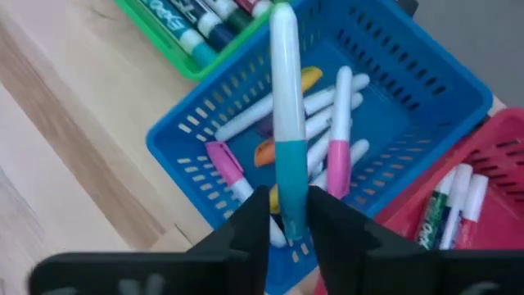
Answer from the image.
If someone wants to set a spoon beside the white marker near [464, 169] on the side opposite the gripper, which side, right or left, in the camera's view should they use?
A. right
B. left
A
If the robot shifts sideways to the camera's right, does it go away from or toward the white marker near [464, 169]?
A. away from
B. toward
B
